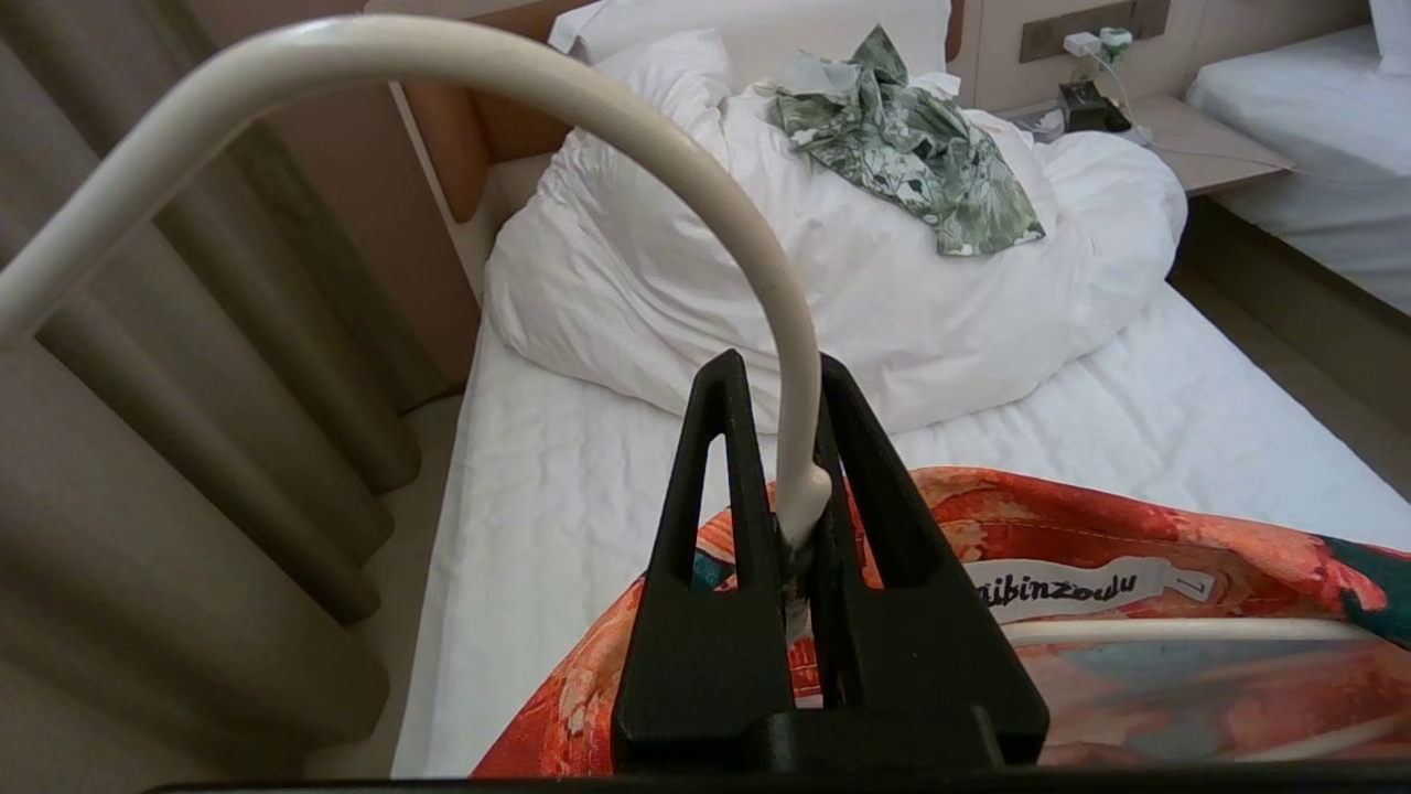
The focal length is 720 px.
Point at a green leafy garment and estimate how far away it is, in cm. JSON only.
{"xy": [889, 133], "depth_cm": 93.3}
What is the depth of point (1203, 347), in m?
1.040
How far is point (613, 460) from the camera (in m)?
1.074
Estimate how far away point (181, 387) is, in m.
1.163
